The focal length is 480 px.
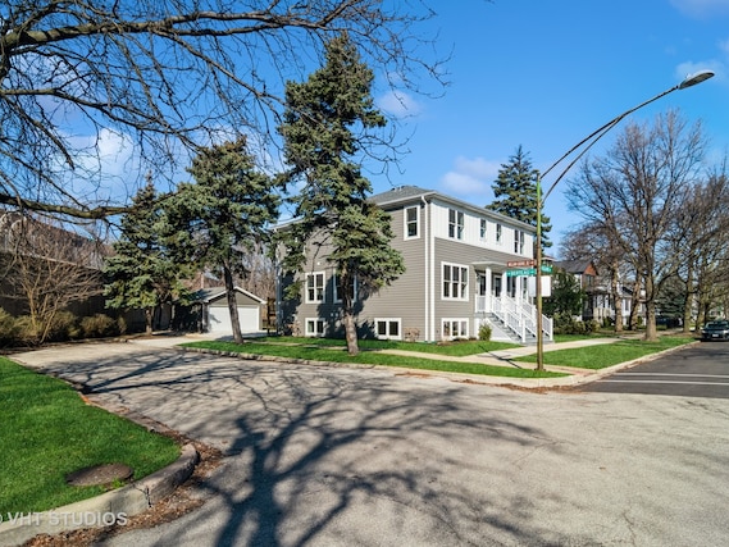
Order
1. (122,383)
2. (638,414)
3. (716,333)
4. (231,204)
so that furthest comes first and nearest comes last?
(716,333), (231,204), (122,383), (638,414)

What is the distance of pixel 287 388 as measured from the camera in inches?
420

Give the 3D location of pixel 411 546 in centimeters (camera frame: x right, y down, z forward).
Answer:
(35, 204, 356)

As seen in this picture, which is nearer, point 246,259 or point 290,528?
point 290,528

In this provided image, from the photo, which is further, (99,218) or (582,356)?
(582,356)

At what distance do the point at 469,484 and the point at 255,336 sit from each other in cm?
2919

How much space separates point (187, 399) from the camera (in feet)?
31.3

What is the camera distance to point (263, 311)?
183ft

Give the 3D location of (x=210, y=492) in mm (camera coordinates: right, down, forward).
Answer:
(-1518, 2160, 4657)

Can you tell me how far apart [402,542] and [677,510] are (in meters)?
2.56

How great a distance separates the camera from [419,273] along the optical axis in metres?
22.9

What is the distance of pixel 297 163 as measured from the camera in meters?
5.11

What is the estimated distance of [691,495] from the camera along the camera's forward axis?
4.64m

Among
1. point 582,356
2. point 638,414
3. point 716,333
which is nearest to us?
point 638,414

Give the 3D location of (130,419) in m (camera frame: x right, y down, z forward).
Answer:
(-3.64, 2.26, 7.30)

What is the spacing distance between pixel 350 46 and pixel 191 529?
178 inches

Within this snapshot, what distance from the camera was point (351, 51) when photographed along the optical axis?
4.58 m

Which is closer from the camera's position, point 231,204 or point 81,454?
point 81,454

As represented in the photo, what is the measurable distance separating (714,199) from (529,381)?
24322mm

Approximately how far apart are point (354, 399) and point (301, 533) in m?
5.78

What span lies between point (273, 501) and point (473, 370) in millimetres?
10479

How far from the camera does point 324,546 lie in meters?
3.54

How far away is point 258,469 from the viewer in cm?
532
